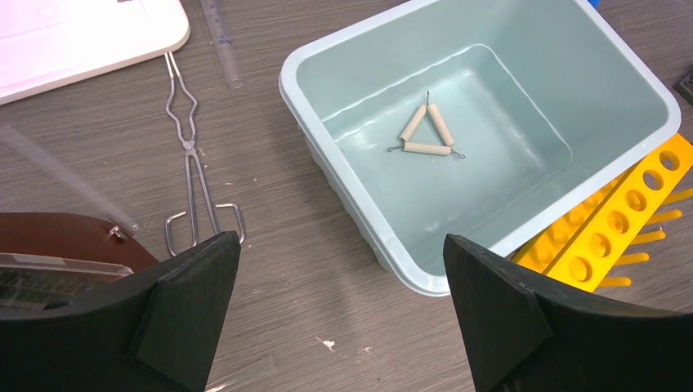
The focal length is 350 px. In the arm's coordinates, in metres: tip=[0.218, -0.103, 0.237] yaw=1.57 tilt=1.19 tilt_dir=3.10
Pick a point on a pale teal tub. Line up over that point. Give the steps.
Pale teal tub: pixel (559, 109)
Spot straight below the gripper: (318, 282)
Gap right in the picture ≈ 0.255 m
Gap up in the picture ≈ 0.181 m
Picture right, in the arm's axes = (cos(yaw), sin(yaw)) = (cos(1.57), sin(1.57)) = (0.001, 1.000)
Picture up, in the arm's axes = (-sin(yaw), cos(yaw)) = (-1.000, 0.001)
Move = gap right × picture right + gap up × picture up = 0.255 × (0.001, 1.000) + 0.181 × (-1.000, 0.001) = (-0.181, 0.255) m
Target = tip + move = (0.218, -0.103) + (-0.181, 0.255) = (0.037, 0.152) m
Distance to move = √((-0.181)² + 0.255²) = 0.313 m
Lined up before the move (within 0.02 m)? 0.313 ≥ 0.02, so no
